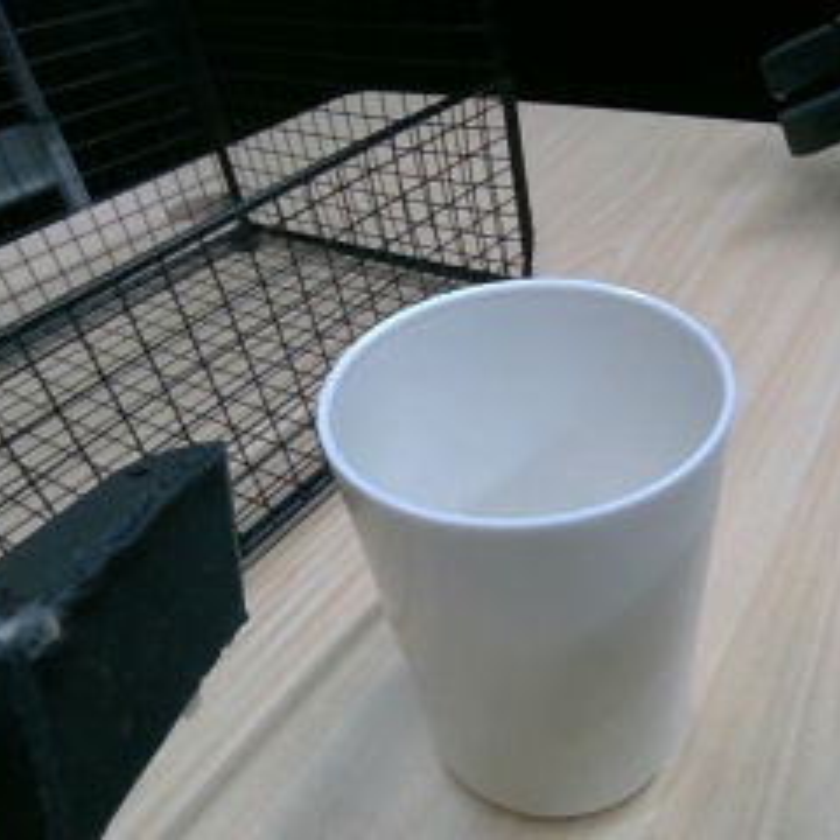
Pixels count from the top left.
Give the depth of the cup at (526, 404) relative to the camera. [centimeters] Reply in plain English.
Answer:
The camera sees the cup at (526, 404) at a depth of 17.8 cm.
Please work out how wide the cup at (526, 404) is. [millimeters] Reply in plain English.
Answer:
For the cup at (526, 404), the width is 64 mm.
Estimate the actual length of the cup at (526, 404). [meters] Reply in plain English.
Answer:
From one end to the other, the cup at (526, 404) is roughly 0.114 m.
